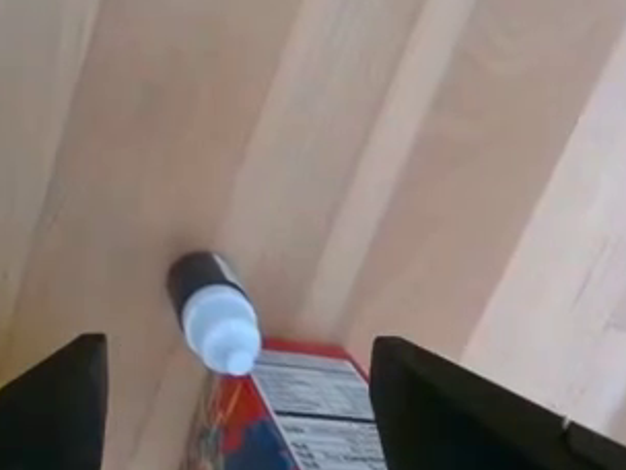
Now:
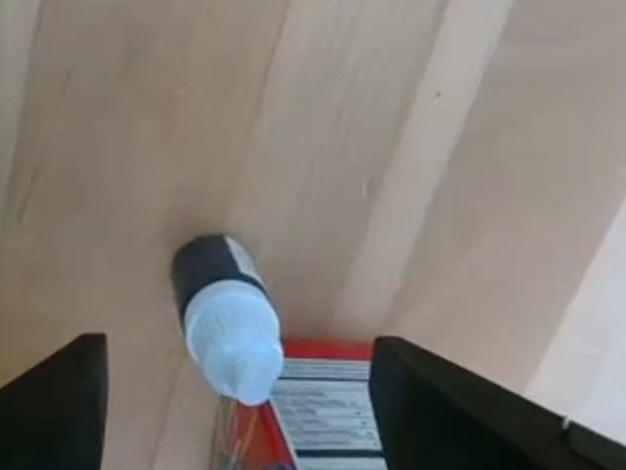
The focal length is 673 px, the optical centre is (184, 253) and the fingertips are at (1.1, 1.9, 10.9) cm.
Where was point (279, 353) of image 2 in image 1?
[257, 341]
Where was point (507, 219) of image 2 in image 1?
[433, 250]
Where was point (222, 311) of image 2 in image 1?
[213, 307]
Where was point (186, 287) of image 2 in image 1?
[183, 289]
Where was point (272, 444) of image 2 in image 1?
[254, 405]
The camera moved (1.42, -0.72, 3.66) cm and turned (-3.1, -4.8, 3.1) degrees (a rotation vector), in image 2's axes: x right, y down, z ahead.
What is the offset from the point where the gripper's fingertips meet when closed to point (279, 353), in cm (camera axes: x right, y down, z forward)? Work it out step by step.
In image 1: (257, 341)
Lens distortion: small
Without the rotation = (257, 341) rotated by (3.1, 4.8, -3.1) degrees = (318, 299)
Disparity in y = 299 - 353 = -54 px
Pixels from centre = 299 - 253 = 46 px
Depth = (focal length * move down - pixels from centre * move ahead) / disparity = (673 * (-0.72) - 46 * 3.66) / (-54) = (-484.56 - 168.36) / (-54) = -652.92 / (-54) = 12.1 cm
Right of the camera = (x - centre x) * depth / focal length = (279 - 184) * 12.1 / 673 = 1.7 cm
Down from the camera = (y - centre y) * depth / focal length = (353 - 253) * 12.1 / 673 = 1.8 cm
From the fingertips = (right, down, depth) - fingertips = (1.7, 1.8, 12.1) - (1.1, 1.9, 10.9) = (0.6, -0.1, 1.2) cm
Between the fingers? maybe
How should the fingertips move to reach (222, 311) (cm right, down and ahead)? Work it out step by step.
In image 1: (213, 307)
Lens distortion: small
Without the rotation = (213, 307) rotated by (3.1, 4.8, -3.1) degrees = (272, 268)
Disparity in x = 272 - 222 = 50 px
Pixels from centre = 272 - 184 = 88 px
Depth = (focal length * move right - pixels from centre * move ahead) / disparity = (673 * 1.42 - 88 * 3.66) / 50 = (955.66 - 322.08) / 50 = 633.58 / 50 = 12.7 cm
Right of the camera = (x - centre x) * depth / focal length = (222 - 184) * 12.7 / 673 = 0.7 cm
Down from the camera = (y - centre y) * depth / focal length = (311 - 253) * 12.7 / 673 = 1.1 cm
From the fingertips = (right, down, depth) - fingertips = (0.7, 1.1, 12.7) - (1.1, 1.9, 10.9) = (-0.4, -0.8, 1.8) cm
Between the fingers? no
